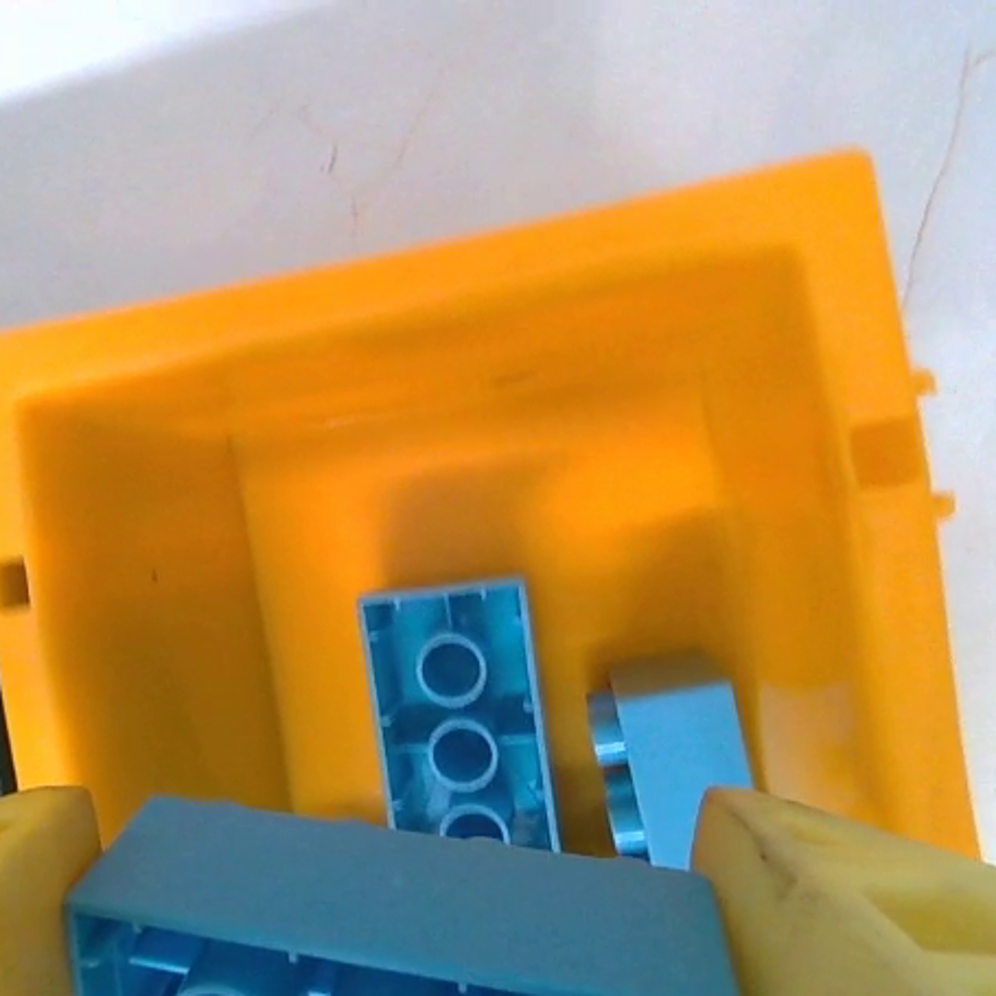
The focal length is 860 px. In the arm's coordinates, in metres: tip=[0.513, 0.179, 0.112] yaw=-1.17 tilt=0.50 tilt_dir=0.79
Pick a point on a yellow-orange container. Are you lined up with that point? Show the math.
Yellow-orange container: at (128, 504)
Spot straight below the gripper: (395, 832)
Offset right in the image ≈ -0.052 m
Offset up in the image ≈ 0.036 m
Image right, in the arm's axes = (cos(yaw), sin(yaw)) = (cos(-1.17), sin(-1.17)) = (0.390, -0.921)
Image up, in the arm's axes = (-sin(yaw), cos(yaw)) = (0.921, 0.390)
Move = offset right * image right + offset up * image up = -0.052 * (0.390, -0.921) + 0.036 * (0.921, 0.390) = (0.013, 0.062) m
Goal = tip + move = (0.513, 0.179) + (0.013, 0.062) = (0.526, 0.241) m
Length of the move = sqrt(0.013^2 + 0.062^2) = 0.063 m
Lined up (within 0.02 m)? 0.063 >= 0.02, so no
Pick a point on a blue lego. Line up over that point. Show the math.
Blue lego: at (399, 944)
Spot straight below the gripper: (395, 832)
Offset right in the image ≈ 0.004 m
Offset up in the image ≈ -0.004 m
Image right, in the arm's axes = (cos(yaw), sin(yaw)) = (cos(-1.17), sin(-1.17)) = (0.390, -0.921)
Image up, in the arm's axes = (-sin(yaw), cos(yaw)) = (0.921, 0.390)
Move = offset right * image right + offset up * image up = 0.004 * (0.390, -0.921) + (-0.004) * (0.921, 0.390) = (-0.002, -0.005) m
Goal = tip + move = (0.513, 0.179) + (-0.002, -0.005) = (0.511, 0.174) m
Length of the move = sqrt((-0.002)^2 + (-0.005)^2) = 0.005 m
Lined up already (within 0.02 m)? 0.005 < 0.02, so yes
